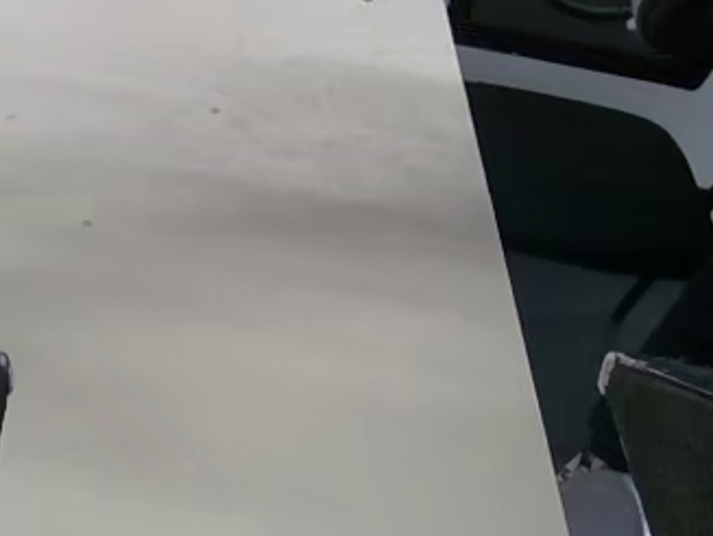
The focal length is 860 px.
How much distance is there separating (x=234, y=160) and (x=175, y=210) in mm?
49

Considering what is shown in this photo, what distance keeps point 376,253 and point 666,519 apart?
0.233 m

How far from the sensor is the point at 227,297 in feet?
0.928

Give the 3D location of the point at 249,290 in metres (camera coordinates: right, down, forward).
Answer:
(-0.036, 0.008, 0.289)

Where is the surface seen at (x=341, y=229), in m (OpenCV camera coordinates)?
(-0.007, -0.015, 0.333)

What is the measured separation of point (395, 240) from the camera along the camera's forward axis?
0.334m

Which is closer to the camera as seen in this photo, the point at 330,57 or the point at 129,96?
the point at 129,96

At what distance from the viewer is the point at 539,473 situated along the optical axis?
0.250m

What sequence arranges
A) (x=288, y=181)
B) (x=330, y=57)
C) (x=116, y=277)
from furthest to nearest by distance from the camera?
(x=330, y=57), (x=288, y=181), (x=116, y=277)

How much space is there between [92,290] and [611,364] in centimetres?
20.1

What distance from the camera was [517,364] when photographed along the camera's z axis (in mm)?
289

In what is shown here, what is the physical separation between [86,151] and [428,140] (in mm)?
158

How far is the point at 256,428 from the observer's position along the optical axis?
9.39 inches

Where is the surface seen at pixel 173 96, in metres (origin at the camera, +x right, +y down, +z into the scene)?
(-0.086, -0.081, 0.399)

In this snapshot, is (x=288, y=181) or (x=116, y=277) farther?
(x=288, y=181)

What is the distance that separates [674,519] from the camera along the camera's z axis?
0.303 feet

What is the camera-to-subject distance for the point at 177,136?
1.207 ft

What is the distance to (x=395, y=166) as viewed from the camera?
383 millimetres

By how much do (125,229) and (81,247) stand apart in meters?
0.020

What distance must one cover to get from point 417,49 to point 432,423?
0.997 ft

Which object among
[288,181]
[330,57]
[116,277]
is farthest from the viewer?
[330,57]

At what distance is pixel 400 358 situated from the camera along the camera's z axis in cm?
27.7
